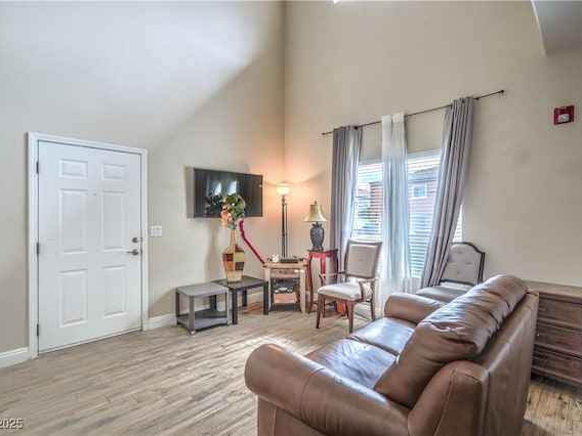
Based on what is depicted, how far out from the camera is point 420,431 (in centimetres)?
100

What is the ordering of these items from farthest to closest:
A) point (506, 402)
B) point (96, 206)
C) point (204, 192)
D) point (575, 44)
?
1. point (204, 192)
2. point (96, 206)
3. point (575, 44)
4. point (506, 402)

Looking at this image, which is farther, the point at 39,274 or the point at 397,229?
the point at 397,229

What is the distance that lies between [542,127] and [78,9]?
4.55 meters

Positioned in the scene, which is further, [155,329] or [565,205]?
[155,329]

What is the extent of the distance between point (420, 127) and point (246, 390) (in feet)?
10.6

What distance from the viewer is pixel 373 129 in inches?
158

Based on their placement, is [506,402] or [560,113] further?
[560,113]

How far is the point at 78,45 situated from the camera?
311cm

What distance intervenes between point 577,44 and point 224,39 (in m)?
3.86

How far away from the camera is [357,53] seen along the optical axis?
421 cm

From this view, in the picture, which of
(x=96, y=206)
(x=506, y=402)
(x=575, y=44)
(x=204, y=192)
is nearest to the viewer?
(x=506, y=402)

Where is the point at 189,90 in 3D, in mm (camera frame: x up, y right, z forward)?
(1620, -1295, 3946)

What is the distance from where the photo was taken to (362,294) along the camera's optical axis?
11.1ft

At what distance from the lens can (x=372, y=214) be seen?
13.4 feet

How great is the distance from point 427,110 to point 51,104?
3.88 m

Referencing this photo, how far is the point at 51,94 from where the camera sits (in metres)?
2.98

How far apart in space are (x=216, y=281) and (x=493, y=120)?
12.0ft

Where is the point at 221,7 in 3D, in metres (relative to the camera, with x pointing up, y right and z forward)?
(2.87, -0.94, 4.23)

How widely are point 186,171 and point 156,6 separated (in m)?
1.91

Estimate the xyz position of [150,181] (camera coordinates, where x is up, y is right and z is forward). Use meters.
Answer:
(0.43, -1.66, 3.66)

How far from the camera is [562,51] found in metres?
2.68

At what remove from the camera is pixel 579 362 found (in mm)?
2215
